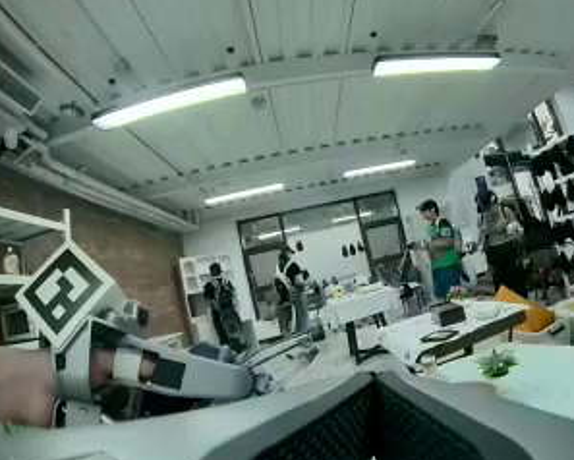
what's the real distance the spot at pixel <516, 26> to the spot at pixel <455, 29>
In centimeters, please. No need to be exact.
65 centimeters
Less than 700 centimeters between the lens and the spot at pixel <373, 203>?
Yes
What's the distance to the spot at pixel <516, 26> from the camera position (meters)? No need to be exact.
1.79 meters
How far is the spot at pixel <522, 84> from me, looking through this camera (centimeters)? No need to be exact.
271 centimeters
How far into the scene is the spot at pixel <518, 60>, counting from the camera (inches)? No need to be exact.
85 inches
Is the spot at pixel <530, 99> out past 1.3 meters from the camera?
Yes
